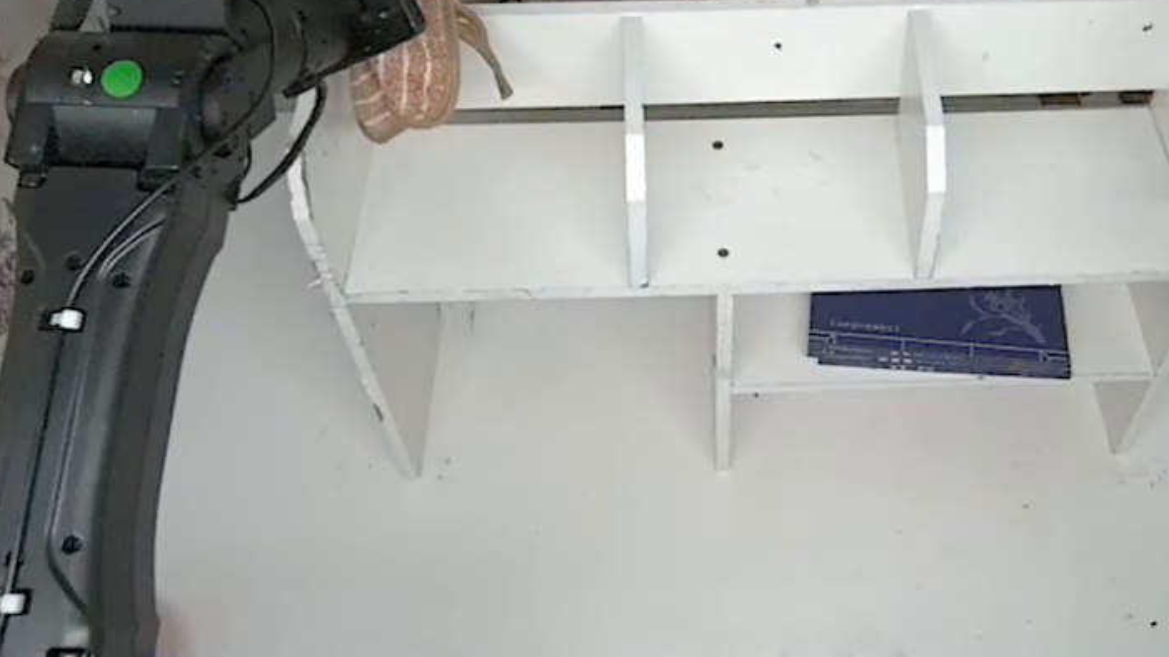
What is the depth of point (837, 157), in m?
0.852
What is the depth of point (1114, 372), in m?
0.886
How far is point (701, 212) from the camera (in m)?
0.830
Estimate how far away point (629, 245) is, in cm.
74.3
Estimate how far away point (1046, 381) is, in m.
0.883
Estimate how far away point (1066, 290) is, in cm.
93.1
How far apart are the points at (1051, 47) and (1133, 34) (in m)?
0.054
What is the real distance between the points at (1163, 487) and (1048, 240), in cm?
28.7
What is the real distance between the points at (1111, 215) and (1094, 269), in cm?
7.6
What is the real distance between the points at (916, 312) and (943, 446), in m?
0.155
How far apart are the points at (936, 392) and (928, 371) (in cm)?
14.1
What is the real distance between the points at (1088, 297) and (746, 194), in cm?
28.5
